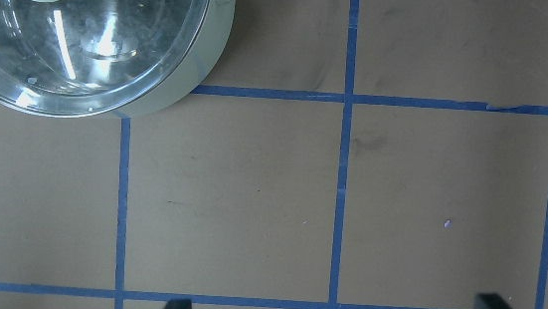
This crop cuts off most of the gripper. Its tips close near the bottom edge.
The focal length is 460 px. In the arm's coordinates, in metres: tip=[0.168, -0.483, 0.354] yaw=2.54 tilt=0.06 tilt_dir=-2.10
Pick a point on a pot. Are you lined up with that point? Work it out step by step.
Pot: at (189, 66)
Spot straight below the gripper: (309, 178)
Error right in the picture ≈ -0.106 m
Error up in the picture ≈ 0.114 m
Picture right, in the arm's axes = (cos(yaw), sin(yaw)) = (cos(2.54), sin(2.54)) = (-0.824, 0.566)
Picture up, in the arm's axes = (-sin(yaw), cos(yaw)) = (-0.566, -0.824)
Move = error right · picture right + error up · picture up = -0.106 · (-0.824, 0.566) + 0.114 · (-0.566, -0.824) = (0.023, -0.154) m
New position = tip + move = (0.168, -0.483) + (0.023, -0.154) = (0.191, -0.637) m
Length of the move = √(0.023² + (-0.154)²) = 0.156 m
Lined up (within 0.02 m)? 0.156 ≥ 0.02, so no
